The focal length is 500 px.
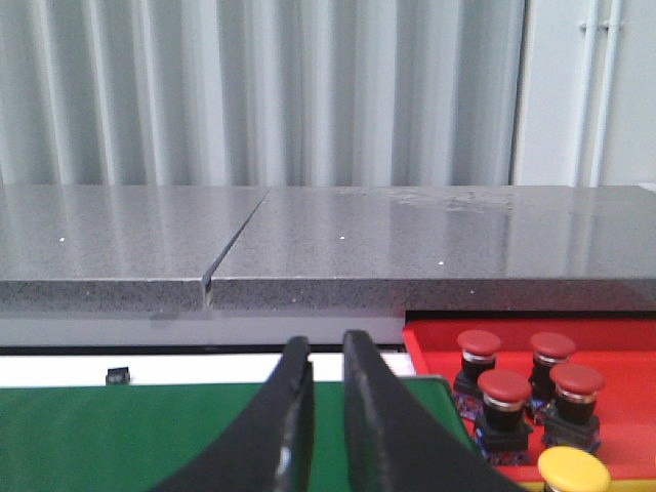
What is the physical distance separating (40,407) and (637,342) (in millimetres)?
590

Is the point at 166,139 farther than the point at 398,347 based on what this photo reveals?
Yes

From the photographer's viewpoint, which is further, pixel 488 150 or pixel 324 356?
pixel 488 150

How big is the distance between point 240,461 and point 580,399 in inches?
14.89

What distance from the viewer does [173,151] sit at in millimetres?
1170

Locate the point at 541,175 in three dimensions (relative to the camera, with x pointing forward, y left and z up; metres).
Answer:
(1.126, -0.481, 0.129)

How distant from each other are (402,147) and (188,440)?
35.98 inches

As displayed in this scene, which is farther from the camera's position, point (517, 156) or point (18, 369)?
point (517, 156)

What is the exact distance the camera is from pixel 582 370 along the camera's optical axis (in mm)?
390

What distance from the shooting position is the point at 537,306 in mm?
554

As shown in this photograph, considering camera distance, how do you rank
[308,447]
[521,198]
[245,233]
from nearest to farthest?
1. [308,447]
2. [245,233]
3. [521,198]

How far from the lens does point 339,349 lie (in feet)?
1.911

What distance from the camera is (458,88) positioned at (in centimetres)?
108.6

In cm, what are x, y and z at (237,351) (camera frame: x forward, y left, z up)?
(57.9, 10.0, -13.4)

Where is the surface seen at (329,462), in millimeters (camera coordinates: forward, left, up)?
(310, -3, -139)

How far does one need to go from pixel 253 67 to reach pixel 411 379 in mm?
912

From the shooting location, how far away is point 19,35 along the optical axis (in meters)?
1.089

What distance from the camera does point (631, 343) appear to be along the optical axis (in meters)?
0.571

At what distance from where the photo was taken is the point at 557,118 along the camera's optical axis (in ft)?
3.571

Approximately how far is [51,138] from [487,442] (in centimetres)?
113.8

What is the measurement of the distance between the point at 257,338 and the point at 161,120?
735 millimetres

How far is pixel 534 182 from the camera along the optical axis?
3.711 feet

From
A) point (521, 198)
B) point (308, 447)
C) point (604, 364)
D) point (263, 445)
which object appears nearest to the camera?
point (263, 445)
